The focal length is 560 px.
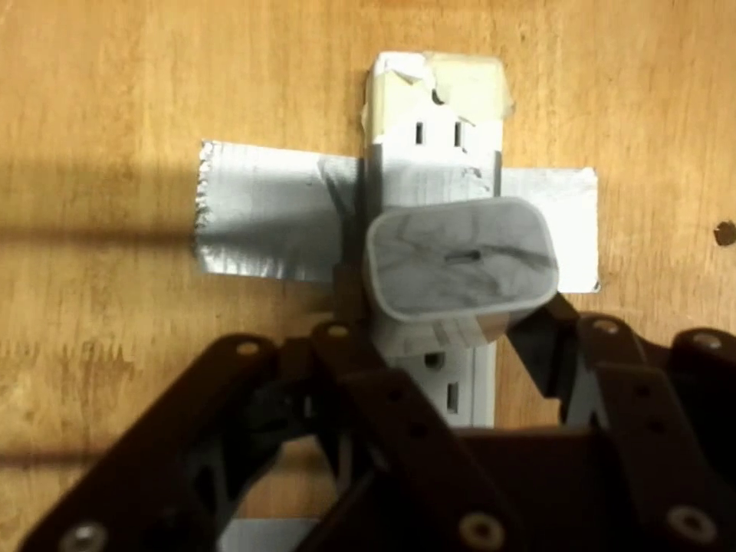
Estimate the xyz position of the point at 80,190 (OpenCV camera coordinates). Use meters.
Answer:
(-0.104, -0.031, 0.201)

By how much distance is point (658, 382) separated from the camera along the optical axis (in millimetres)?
101

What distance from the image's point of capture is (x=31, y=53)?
0.20 metres

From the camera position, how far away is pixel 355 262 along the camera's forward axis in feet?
0.69

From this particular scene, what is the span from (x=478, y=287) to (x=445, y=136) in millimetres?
73

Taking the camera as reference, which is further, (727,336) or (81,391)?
(81,391)

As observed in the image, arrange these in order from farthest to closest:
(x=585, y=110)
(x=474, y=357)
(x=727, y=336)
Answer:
(x=585, y=110) > (x=474, y=357) > (x=727, y=336)

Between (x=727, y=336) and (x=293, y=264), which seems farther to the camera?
(x=293, y=264)

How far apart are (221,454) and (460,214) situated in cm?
8.0

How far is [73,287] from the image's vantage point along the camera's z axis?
0.20 meters

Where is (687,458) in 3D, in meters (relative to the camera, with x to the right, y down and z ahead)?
(0.044, 0.025, 0.079)

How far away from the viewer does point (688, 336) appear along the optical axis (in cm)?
12.4

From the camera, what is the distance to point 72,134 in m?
0.20

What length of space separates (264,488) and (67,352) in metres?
0.09

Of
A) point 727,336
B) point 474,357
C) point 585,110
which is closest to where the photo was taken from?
point 727,336

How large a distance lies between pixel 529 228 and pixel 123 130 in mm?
149

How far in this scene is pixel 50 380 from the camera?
0.658ft

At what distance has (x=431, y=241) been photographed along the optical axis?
0.454 feet

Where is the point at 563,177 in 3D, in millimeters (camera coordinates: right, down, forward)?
(76, -39, 223)

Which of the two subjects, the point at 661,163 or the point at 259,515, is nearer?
the point at 259,515

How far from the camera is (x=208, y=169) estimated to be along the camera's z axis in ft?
0.68

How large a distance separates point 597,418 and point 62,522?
0.09 metres

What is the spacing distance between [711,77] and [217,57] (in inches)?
7.66
